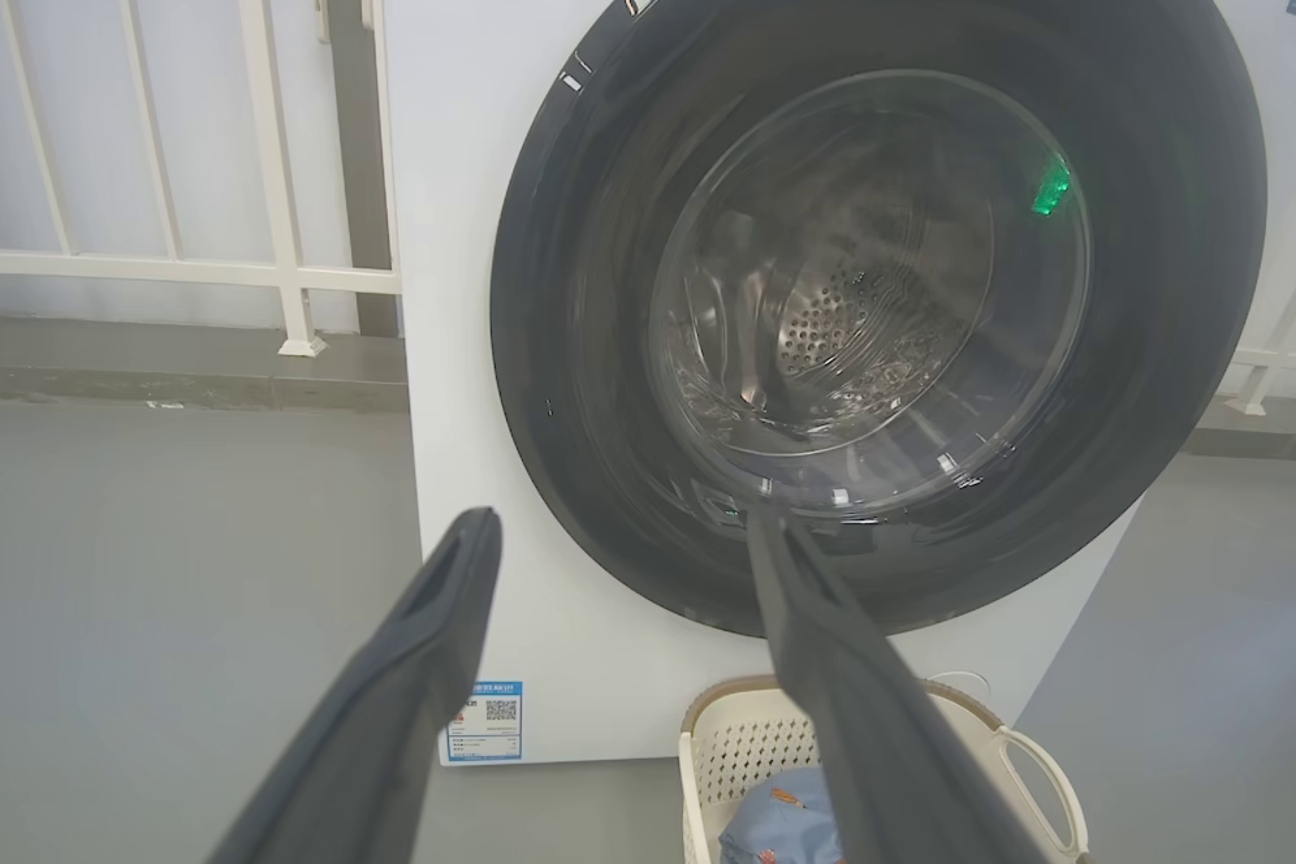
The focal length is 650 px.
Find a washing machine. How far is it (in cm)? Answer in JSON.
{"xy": [842, 204], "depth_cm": 40.4}
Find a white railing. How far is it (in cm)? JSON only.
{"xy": [286, 273], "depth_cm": 100.9}
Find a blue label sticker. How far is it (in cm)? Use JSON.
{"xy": [483, 731], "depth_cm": 54.0}
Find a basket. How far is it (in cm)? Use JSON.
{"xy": [750, 738], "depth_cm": 55.3}
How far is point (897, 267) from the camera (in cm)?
43.5
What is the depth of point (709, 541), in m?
0.448
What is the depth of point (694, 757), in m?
0.483
